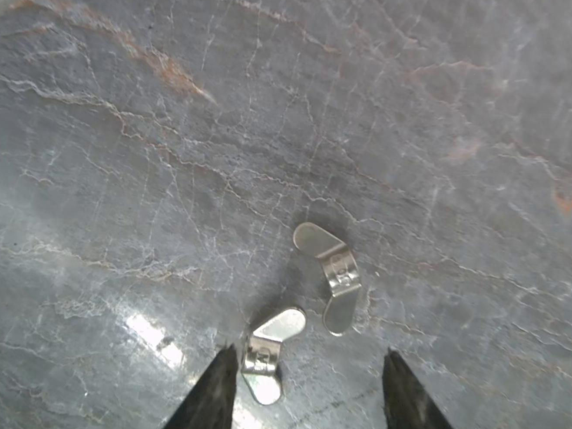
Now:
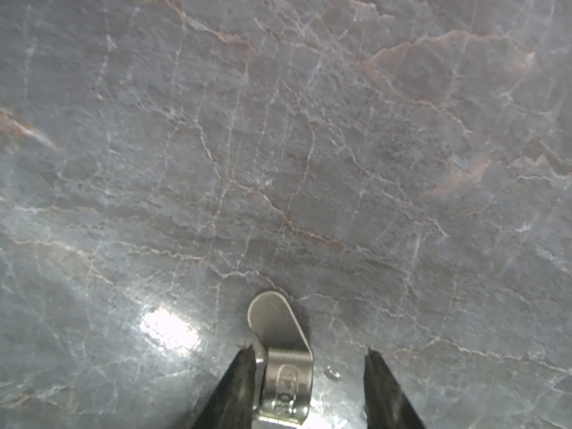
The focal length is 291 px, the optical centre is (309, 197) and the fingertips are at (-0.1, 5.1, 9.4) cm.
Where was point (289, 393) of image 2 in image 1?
[344, 269]
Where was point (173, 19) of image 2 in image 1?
[298, 34]
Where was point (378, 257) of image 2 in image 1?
[410, 198]
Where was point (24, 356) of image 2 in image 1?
[173, 243]
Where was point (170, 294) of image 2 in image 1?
[276, 209]
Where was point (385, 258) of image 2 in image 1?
[415, 199]
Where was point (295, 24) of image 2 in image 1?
[370, 46]
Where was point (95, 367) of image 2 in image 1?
[220, 256]
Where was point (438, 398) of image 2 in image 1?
[444, 301]
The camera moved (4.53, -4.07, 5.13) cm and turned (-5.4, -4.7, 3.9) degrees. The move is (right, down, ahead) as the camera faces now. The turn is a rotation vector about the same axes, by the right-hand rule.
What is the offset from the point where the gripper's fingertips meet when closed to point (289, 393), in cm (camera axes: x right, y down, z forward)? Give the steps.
Same point in image 1: (344, 269)
Lens distortion: small
Without the rotation = (344, 269) rotated by (5.4, 4.7, -3.9) degrees = (372, 238)
Disparity in y = 238 − 393 = -155 px
Pixels from centre = 238 − 197 = 41 px
Depth = (focal length × move down − pixels from centre × move ahead) / disparity = (291 × (-4.07) − 41 × 5.13) / (-155) = (-1184.37 − 210.33) / (-155) = -1394.7 / (-155) = 9.0 cm
Right of the camera ≈ -0.6 cm
Down from the camera ≈ 5.6 cm
From the fingertips = (right, down, depth) − fingertips = (-0.6, 5.6, 9.0) − (-0.1, 5.1, 9.4) = (-0.5, 0.5, -0.4) cm
Between the fingers? yes
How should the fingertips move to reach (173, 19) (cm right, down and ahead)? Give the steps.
Same point in image 1: (298, 34)
Lens distortion: small
Without the rotation = (298, 34) rotated by (5.4, 4.7, -3.9) degrees = (309, -3)
Disparity in x = 309 − 173 = 136 px
Pixels from centre = 309 − 309 = 0 px
Depth = (focal length × move right − pixels from centre × move ahead) / disparity = (291 × 4.53 − 0 × 5.13) / 136 = (1318.23 − 0) / 136 = 1318.23 / 136 = 9.7 cm
Right of the camera ≈ -4.6 cm
Down from the camera ≈ -5.6 cm
From the fingertips = (right, down, depth) − fingertips = (-4.6, -5.6, 9.7) − (-0.1, 5.1, 9.4) = (-4.5, -10.7, 0.3) cm
Between the fingers? no
